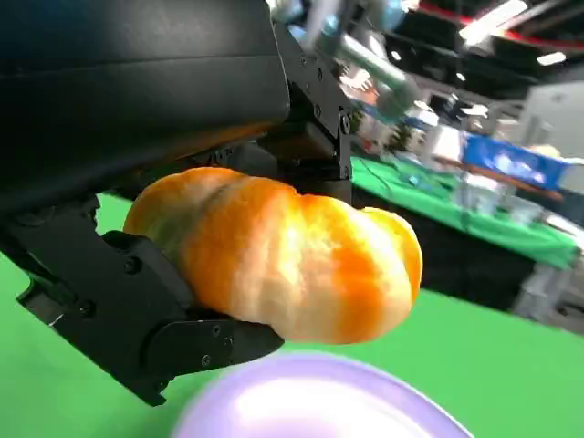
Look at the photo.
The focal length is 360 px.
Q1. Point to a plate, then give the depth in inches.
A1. (319, 401), 9.5 inches

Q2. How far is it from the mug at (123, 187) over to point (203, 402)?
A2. mug not found

